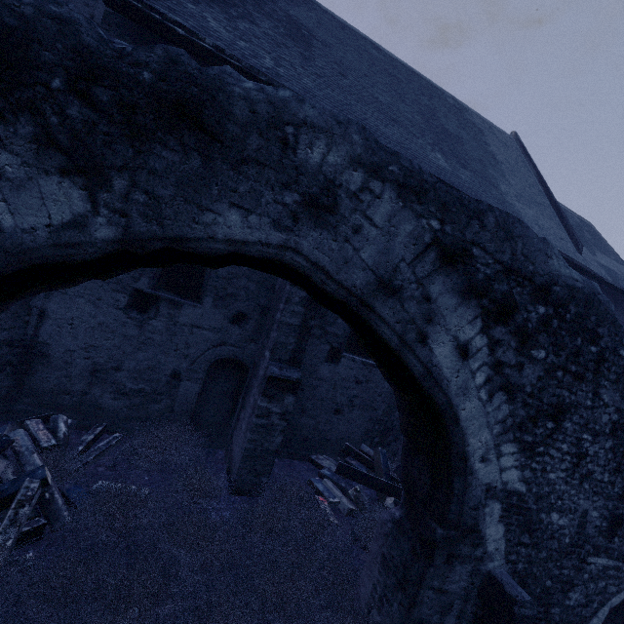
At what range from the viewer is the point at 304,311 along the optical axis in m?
5.66

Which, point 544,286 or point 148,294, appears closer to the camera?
point 544,286

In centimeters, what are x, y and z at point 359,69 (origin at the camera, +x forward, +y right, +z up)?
(905, 137, 703)

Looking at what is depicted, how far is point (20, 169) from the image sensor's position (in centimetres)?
189

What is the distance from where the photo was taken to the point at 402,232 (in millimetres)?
2533

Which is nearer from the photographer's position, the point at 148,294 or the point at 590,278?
the point at 148,294

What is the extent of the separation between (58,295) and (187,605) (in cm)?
507

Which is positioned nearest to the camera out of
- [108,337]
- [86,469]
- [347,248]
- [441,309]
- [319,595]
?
[347,248]

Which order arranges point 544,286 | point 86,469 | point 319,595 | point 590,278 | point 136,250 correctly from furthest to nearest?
point 590,278, point 86,469, point 319,595, point 544,286, point 136,250

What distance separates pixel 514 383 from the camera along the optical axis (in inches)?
116

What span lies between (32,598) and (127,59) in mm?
4344

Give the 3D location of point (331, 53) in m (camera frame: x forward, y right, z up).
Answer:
(8.69, 0.56, 7.21)

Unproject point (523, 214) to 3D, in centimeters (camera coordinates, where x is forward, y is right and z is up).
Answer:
(938, 635, 295)

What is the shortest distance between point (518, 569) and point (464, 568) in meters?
0.69

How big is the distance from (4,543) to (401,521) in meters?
3.87

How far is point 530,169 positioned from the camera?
490 inches

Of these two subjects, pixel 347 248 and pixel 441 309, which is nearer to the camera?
pixel 347 248

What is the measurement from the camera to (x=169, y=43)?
5609 millimetres

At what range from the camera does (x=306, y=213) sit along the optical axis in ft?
7.65

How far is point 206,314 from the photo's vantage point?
6.27m

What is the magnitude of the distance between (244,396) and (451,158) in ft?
28.0

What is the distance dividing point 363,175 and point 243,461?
485cm

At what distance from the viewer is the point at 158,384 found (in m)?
6.10
